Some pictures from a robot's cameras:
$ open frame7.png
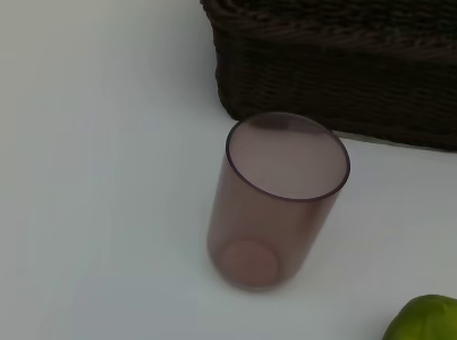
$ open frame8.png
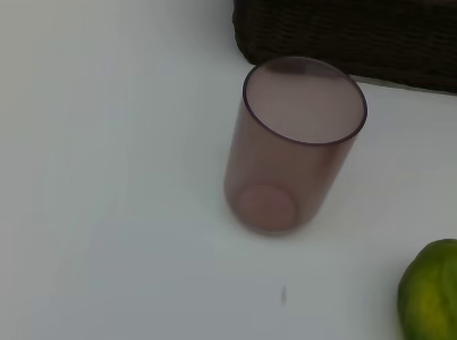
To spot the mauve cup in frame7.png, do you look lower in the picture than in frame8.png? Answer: yes
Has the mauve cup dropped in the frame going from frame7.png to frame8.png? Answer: no
